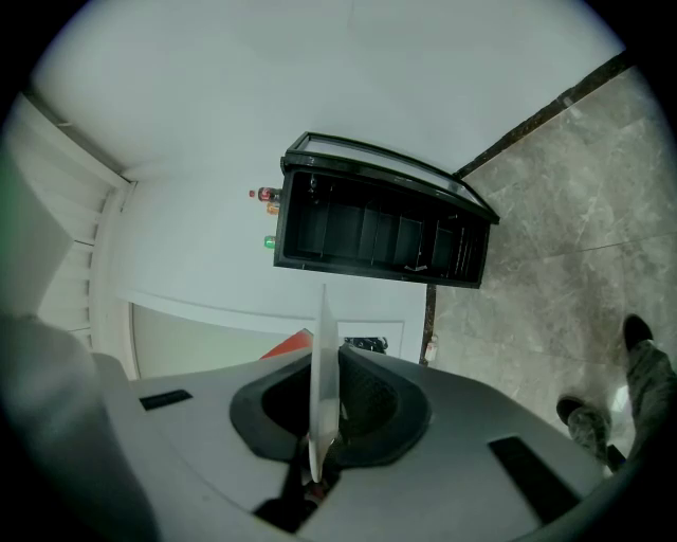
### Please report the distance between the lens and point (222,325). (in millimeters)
Roughly 781 mm.

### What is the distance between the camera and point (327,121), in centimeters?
That's 57.3 cm.

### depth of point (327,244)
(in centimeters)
Close to 81.8 cm.

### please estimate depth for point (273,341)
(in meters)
That's 0.829 m.

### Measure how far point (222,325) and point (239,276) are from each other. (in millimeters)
Approximately 313 mm.

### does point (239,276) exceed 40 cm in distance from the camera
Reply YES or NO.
YES

